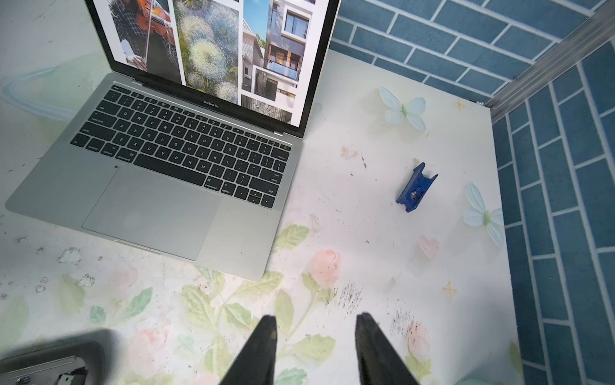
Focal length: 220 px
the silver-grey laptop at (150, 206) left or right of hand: left
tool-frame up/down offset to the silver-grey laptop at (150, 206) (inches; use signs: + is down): 2
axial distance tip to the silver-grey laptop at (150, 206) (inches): 7
